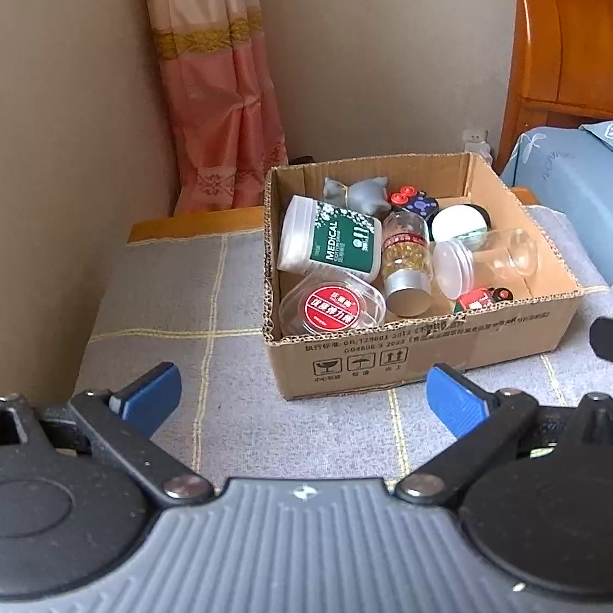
[request] The green label at (343, 237) or the grey figurine at (364, 197): which one is nearer the camera?
(a) the green label
(b) the grey figurine
[reply] (a) the green label
[request] Quick check: the green label at (343, 237) wider than 8.1 cm?
(a) No
(b) Yes
[reply] (a) No
[request] For the log: distance between the cardboard box at (397, 352) and the grey figurine at (364, 197)?
(a) 32 cm
(b) 20 cm
[reply] (b) 20 cm
